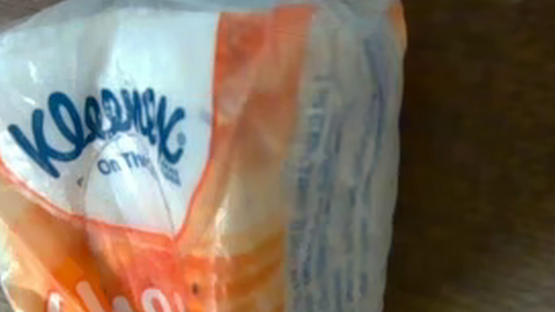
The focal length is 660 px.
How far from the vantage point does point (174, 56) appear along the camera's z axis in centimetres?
6.6

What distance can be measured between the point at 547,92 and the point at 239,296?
4.2cm

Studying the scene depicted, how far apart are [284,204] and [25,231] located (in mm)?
36

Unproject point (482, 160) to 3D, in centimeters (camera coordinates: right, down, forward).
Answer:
(2.5, 0.1, 8.2)

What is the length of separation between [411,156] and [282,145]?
2.6 centimetres

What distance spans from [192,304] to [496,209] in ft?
0.129

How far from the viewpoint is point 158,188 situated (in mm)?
70

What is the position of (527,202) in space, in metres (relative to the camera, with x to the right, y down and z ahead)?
(0.030, 0.006, 0.081)

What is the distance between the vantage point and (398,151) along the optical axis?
0.082 m

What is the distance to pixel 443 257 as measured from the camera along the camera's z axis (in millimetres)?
87

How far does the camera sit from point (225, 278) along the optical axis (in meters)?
0.066

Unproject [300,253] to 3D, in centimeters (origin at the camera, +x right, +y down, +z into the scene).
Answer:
(0.2, 1.0, 7.0)

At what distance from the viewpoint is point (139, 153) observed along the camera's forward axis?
0.230 ft

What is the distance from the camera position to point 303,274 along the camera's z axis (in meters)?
0.070

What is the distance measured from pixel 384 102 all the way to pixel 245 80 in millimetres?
19

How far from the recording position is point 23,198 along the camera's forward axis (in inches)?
3.18

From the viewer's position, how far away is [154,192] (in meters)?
0.070

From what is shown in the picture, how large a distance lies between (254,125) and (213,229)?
0.45 inches
